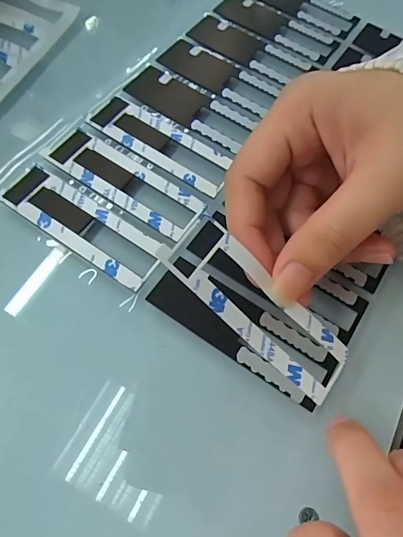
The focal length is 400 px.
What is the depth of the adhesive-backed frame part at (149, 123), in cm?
22.4
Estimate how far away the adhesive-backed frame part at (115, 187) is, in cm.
21.1
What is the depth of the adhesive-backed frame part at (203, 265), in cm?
15.9
